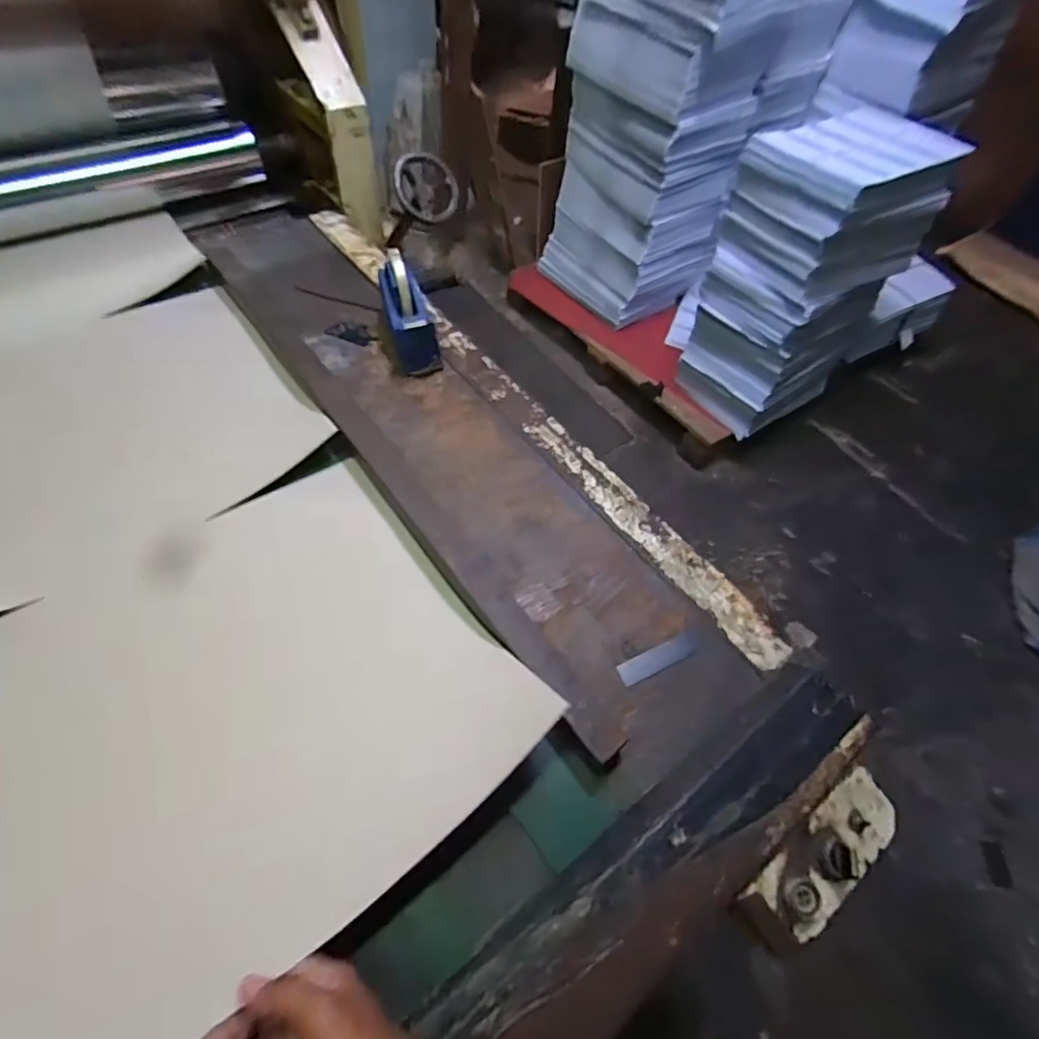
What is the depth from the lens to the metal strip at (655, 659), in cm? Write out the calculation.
Opposite edges: (620, 677), (693, 641)
Actual size parallel to the image plane ≈ 8.6 cm
Size in pixels = √((693 − 620)² + (677 − 641)²) = 81 px
Focal length ≈ 540 px
Distance = focal length × actual size / size in pixels = 540 × 8.6 / 81 = 57.3 cm
